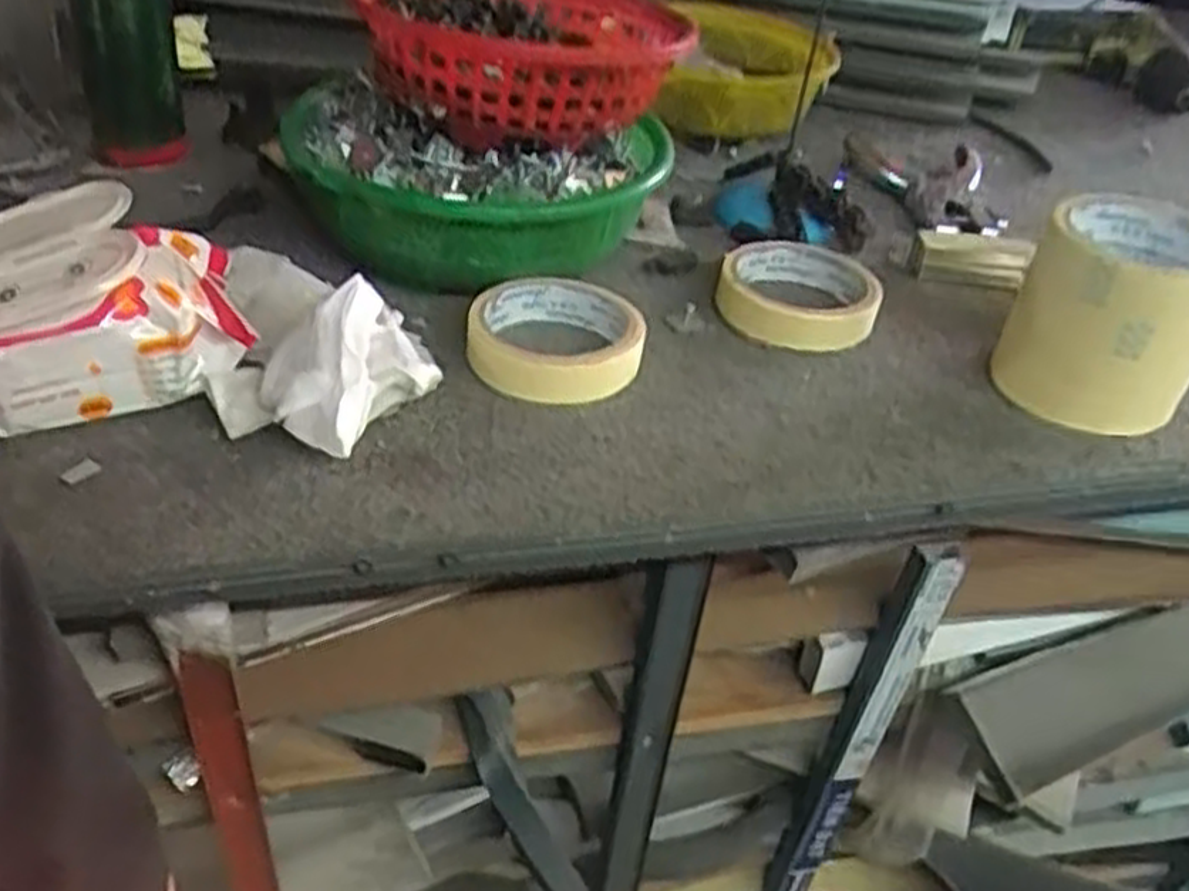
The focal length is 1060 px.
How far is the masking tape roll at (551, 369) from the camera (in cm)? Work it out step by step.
Edges: (465, 339), (647, 339)
Real span ≈ 9.7 cm
Span in the image = 647 − 465 = 182 px
Depth = focal length × real span ÷ span in the image = 1060 × 9.7 ÷ 182 = 56.5 cm
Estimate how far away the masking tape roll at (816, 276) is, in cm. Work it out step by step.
Edges: (716, 280), (877, 315)
Real span ≈ 9.7 cm
Span in the image = √((877 − 716)² + (315 − 280)²) = 165 px
Depth = focal length × real span ÷ span in the image = 1060 × 9.7 ÷ 165 = 62.3 cm
